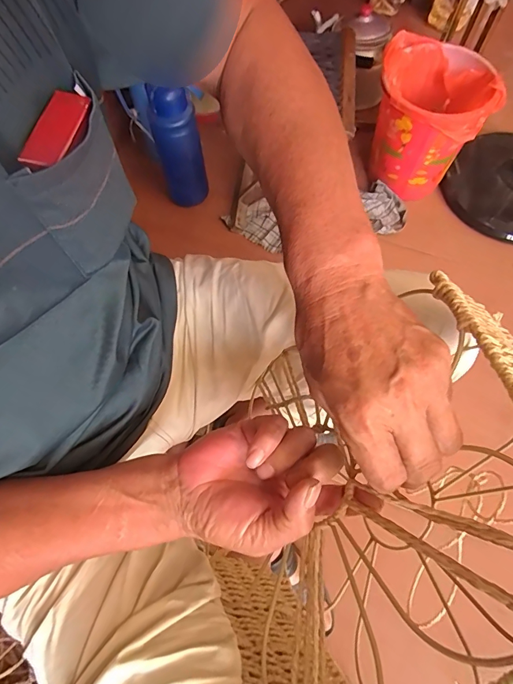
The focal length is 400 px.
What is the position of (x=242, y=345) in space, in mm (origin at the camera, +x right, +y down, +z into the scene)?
(-15, 4, 438)

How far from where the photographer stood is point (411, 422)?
0.223m

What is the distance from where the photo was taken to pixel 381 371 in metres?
0.221

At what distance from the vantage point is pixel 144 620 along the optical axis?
30.6 cm

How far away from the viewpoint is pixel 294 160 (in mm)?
265

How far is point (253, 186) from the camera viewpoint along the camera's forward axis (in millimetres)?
1007

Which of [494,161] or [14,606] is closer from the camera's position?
[14,606]

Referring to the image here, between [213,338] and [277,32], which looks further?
[213,338]

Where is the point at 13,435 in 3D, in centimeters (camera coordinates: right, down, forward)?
(-18.3, 7.1, 29.8)

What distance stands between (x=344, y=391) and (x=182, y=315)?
0.266 meters

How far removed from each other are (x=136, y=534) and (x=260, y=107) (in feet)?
1.088

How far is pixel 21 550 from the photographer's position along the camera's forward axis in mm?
287

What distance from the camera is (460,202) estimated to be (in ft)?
3.544

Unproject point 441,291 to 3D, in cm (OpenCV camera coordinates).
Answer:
(14.0, -3.8, 30.1)

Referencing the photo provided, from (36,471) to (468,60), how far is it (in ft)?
3.606

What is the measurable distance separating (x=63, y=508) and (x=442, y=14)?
168.7 centimetres

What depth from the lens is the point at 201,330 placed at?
0.447 m

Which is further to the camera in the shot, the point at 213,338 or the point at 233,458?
the point at 213,338

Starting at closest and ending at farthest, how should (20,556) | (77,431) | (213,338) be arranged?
(20,556)
(77,431)
(213,338)

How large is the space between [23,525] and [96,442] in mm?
85

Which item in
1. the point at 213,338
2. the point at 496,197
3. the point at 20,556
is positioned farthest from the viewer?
the point at 496,197

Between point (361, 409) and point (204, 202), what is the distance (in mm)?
911

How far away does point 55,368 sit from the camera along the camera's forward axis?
1.002 feet
